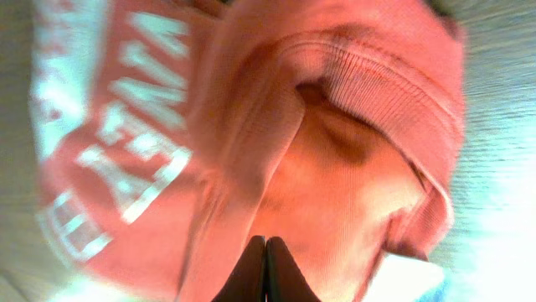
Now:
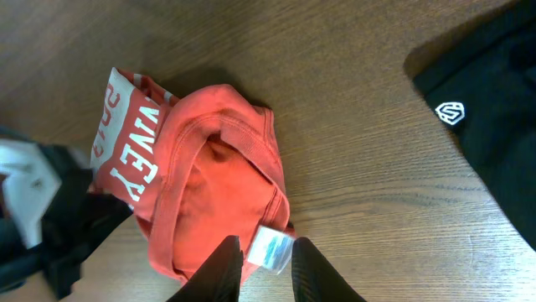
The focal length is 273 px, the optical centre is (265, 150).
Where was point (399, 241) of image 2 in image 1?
out of view
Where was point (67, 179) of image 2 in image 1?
moved
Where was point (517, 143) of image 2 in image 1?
out of view
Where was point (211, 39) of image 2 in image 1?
out of view
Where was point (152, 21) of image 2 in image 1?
out of view
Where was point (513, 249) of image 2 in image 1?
out of view
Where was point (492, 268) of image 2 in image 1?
out of view
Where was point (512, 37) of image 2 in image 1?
out of view
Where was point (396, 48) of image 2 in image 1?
out of view
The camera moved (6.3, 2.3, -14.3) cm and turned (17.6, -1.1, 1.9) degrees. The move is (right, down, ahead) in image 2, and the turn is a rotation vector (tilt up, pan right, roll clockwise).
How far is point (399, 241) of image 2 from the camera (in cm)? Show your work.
Match in image 1: out of view, so can't triangulate
Estimated depth ≈ 23.1 cm
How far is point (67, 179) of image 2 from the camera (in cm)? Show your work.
Match in image 1: it moved, so can't triangulate
Estimated depth ≈ 20.9 cm
